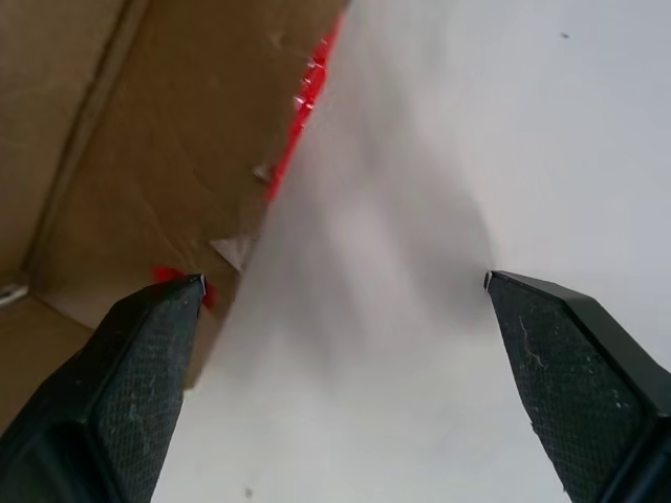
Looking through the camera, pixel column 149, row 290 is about 83 mm away.
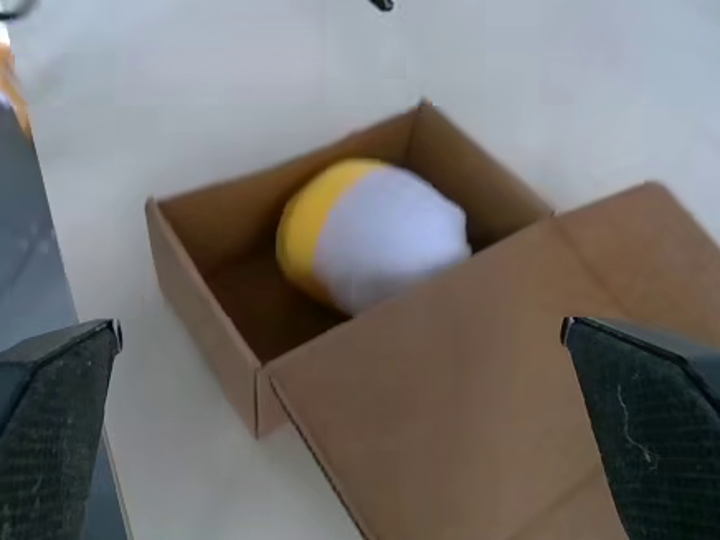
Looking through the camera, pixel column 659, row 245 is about 274 mm away.
